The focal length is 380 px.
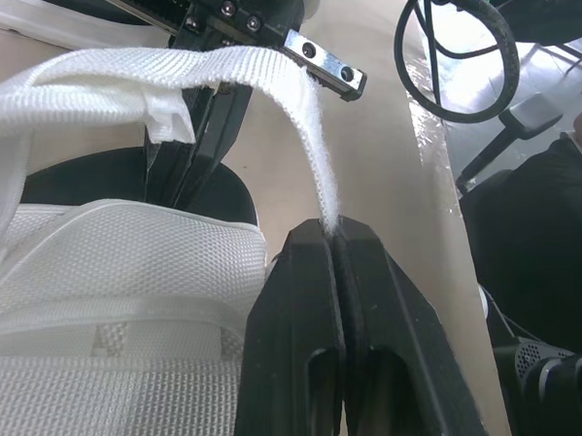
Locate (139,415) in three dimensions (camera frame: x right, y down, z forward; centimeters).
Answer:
(-3.2, 4.2, 8.1)

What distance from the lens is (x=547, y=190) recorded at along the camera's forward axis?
2.441ft

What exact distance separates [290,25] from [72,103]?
9.5 cm

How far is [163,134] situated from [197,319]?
0.051m

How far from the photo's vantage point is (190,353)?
0.099m

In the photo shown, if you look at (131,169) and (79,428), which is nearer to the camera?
(79,428)

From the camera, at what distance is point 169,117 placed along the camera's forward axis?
0.293ft

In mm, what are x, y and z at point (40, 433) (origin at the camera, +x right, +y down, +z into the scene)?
(-50, 43, 76)

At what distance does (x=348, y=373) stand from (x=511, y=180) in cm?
91.8

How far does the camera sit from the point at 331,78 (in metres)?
0.160

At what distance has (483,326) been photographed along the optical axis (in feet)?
0.700

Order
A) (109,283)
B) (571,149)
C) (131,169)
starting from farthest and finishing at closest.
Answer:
1. (571,149)
2. (131,169)
3. (109,283)

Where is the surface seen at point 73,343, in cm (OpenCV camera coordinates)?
(-5.5, 3.2, 9.6)

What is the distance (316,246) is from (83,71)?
5.8 centimetres

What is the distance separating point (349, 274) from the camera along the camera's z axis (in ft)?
0.222

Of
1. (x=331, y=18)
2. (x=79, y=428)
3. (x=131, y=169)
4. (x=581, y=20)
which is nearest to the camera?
(x=79, y=428)

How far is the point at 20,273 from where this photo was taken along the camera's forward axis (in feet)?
0.345

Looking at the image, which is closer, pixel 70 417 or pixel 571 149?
pixel 70 417

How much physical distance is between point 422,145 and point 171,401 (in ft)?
0.844

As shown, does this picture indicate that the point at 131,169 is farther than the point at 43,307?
Yes

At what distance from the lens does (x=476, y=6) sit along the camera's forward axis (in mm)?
130

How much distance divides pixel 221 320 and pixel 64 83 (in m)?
0.069

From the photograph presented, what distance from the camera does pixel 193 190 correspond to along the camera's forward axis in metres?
0.146
